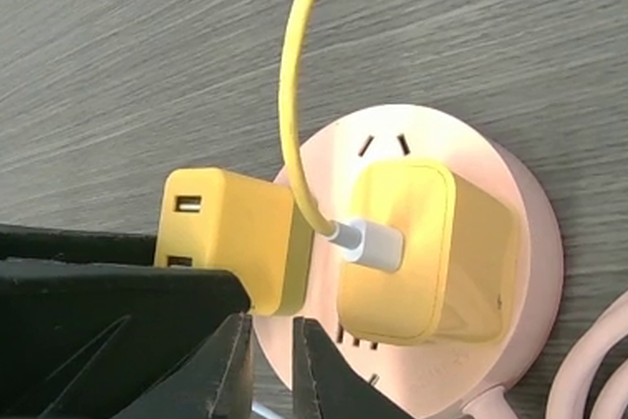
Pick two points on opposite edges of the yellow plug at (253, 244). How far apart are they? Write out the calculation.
Actual size ≈ 4.6 cm
Opposite edges: (161, 220), (308, 259)
Apparent size = √((308 - 161)² + (259 - 220)²) = 152 px
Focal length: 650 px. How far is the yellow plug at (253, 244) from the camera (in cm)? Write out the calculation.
Distance = focal length · actual size / apparent size = 650 · 4.6 / 152 = 19.7 cm
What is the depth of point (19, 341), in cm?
14.8
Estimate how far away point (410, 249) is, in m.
0.14
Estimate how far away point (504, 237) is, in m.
0.16
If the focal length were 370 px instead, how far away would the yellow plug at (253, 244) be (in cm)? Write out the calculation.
Distance = focal length · actual size / apparent size = 370 · 4.6 / 152 = 11.2 cm
